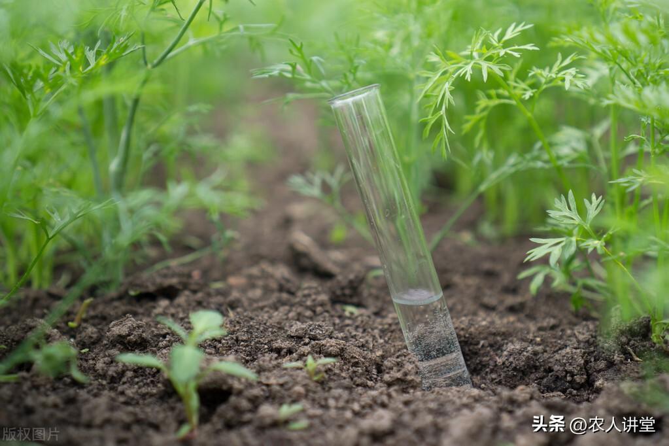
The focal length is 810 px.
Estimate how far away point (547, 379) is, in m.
0.277
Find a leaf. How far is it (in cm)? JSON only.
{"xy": [233, 369], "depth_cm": 23.1}
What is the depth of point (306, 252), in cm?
36.8
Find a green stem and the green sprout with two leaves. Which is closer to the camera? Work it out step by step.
Green stem: at (535, 130), depth ≈ 27.9 cm
Green sprout with two leaves: at (190, 361), depth ≈ 22.7 cm
Compare the depths: 22.7 < 27.9
Answer: green sprout with two leaves
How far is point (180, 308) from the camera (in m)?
0.311
